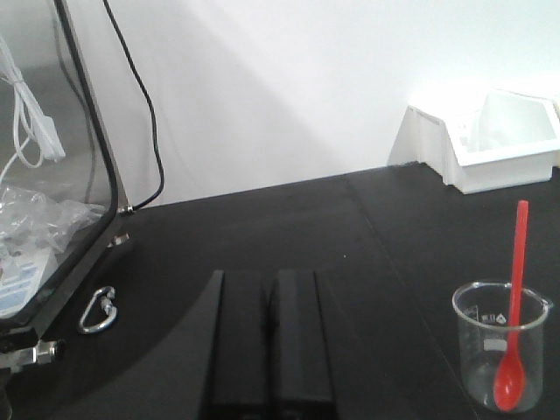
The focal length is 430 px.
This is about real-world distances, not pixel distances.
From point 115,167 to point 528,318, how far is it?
2.017 ft

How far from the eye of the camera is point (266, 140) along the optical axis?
2.749 ft

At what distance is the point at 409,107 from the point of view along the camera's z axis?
2.660 feet

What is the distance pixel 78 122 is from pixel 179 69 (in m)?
0.227

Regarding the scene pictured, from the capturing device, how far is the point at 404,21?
2.530 feet

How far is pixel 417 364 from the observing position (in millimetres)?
352

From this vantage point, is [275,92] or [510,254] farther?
[275,92]

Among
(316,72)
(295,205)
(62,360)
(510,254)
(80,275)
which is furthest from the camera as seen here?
(316,72)

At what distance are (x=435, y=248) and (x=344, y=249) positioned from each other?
10.9 cm

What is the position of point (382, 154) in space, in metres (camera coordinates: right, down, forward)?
(0.222, -0.070, 0.848)

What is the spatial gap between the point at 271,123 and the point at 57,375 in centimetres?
55.4

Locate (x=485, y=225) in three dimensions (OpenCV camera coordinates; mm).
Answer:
(275, 45, 554)

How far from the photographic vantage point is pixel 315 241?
0.595 meters

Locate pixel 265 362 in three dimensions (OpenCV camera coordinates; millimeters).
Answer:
(-1, 32, 81)

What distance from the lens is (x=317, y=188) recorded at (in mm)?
800

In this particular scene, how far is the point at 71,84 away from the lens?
0.641m

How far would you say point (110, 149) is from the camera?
27.86 inches

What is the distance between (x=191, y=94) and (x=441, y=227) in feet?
1.642

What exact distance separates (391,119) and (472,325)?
1.930 feet

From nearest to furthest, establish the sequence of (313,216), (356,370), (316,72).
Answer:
(356,370) < (313,216) < (316,72)

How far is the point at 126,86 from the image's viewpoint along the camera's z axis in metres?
0.809

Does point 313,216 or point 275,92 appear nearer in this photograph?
point 313,216

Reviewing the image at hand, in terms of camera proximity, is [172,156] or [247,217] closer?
[247,217]
